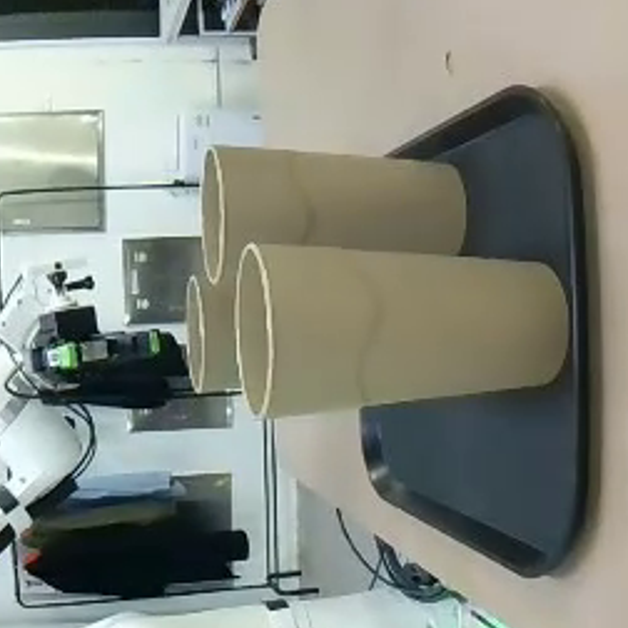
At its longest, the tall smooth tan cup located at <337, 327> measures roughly 0.17 m.
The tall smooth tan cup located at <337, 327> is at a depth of 0.40 m.
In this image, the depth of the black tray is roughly 0.53 m.
